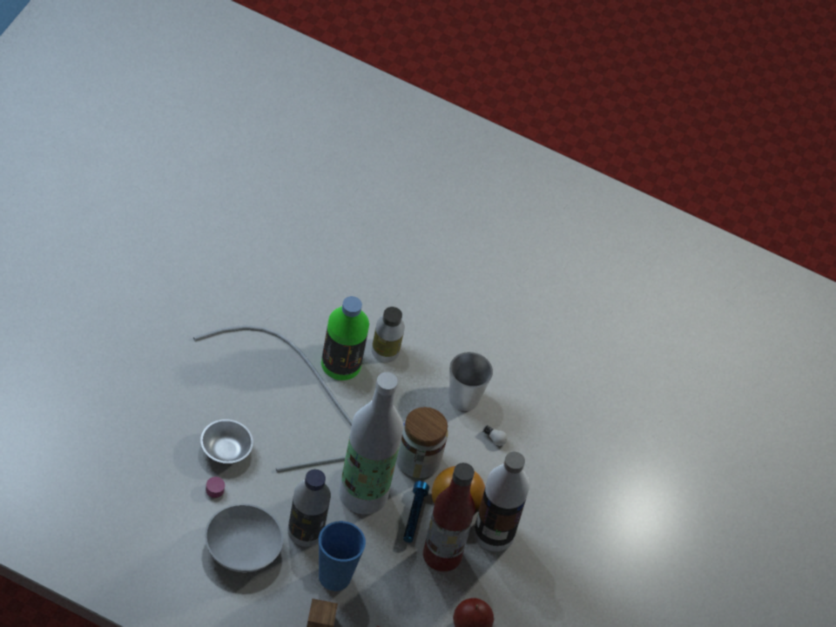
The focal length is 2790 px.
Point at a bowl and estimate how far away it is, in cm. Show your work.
Position in the image: (226, 441)
Opposite edges: (200, 441), (252, 441)
Size in pixels = 252 - 200 = 52 px
Real size ≈ 8.0 cm
Distance from the camera = focal length × real size / size in pixels = 2790 × 8.0 / 52 = 429.2 cm
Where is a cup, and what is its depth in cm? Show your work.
Position in the image: (468, 380)
Opposite edges: (471, 352), (471, 409)
Size in pixels = 409 - 352 = 57 px
Real size ≈ 9.0 cm
Distance from the camera = focal length × real size / size in pixels = 2790 × 9.0 / 57 = 440.5 cm
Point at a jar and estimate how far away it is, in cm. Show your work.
Position in the image: (422, 442)
Opposite edges: (416, 476), (429, 408)
Size in pixels = √((429 - 416)² + (476 - 408)²) = 69 px
Real size ≈ 11.1 cm
Distance from the camera = focal length × real size / size in pixels = 2790 × 11.1 / 69 = 448.8 cm
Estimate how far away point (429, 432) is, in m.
4.22
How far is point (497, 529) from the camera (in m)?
4.18
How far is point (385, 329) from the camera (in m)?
4.35
